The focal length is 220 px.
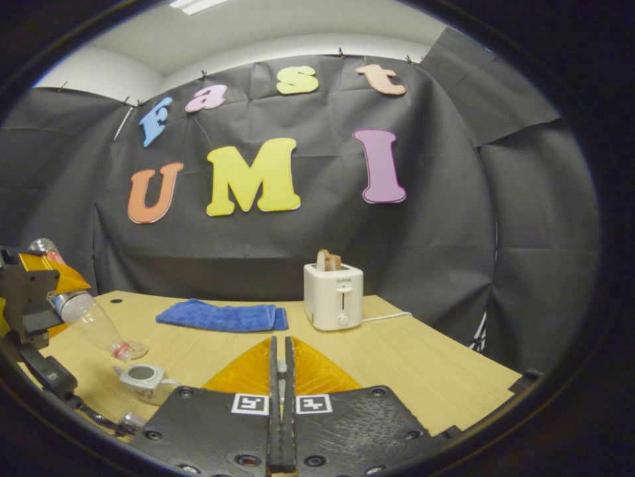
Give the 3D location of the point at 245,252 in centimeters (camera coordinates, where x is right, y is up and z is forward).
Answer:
(-25.1, -5.7, 71.6)

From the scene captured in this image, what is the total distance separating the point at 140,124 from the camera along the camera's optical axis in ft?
2.588

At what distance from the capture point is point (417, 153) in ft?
2.224

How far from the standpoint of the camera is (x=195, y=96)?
2.639 ft

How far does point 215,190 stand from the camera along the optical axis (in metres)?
0.744

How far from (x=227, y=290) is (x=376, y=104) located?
1.053 metres

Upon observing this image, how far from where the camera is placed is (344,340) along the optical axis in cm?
44.0

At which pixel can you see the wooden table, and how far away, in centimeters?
(420, 371), 27.3 centimeters

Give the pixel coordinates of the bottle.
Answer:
(92,321)

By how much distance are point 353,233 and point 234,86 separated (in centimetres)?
106.0

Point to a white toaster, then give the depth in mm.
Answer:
(333,297), 484 mm

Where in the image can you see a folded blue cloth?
[221,316]

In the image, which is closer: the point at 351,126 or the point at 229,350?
the point at 229,350

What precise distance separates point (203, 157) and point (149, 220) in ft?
1.316

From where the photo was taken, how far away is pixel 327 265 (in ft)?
1.922

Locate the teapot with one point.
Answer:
(142, 379)

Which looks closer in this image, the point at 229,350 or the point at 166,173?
the point at 229,350

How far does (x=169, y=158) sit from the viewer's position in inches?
30.26

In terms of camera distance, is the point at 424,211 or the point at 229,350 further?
the point at 424,211

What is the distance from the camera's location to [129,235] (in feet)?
2.280

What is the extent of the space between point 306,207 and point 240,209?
24.4 cm

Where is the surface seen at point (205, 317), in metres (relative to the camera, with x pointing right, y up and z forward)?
(-0.301, -0.250, 0.488)
